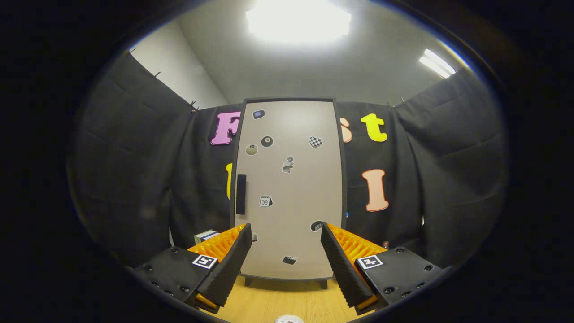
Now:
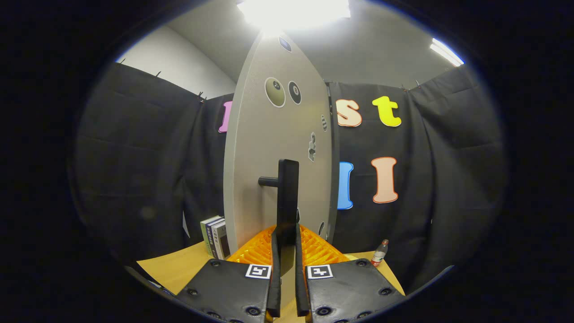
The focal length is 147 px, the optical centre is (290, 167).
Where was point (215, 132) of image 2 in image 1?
[207, 143]
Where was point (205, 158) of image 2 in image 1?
[195, 166]
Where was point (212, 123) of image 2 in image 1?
[204, 134]
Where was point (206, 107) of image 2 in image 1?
[198, 117]
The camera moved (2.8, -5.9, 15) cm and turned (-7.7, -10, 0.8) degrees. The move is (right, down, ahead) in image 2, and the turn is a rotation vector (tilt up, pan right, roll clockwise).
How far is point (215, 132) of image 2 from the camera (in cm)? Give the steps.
In image 1: (207, 143)
Lens distortion: too large to triangulate
Estimated depth ≈ 80.9 cm
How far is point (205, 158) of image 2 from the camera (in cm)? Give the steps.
In image 1: (195, 166)
Lens distortion: too large to triangulate
Estimated depth ≈ 80.5 cm
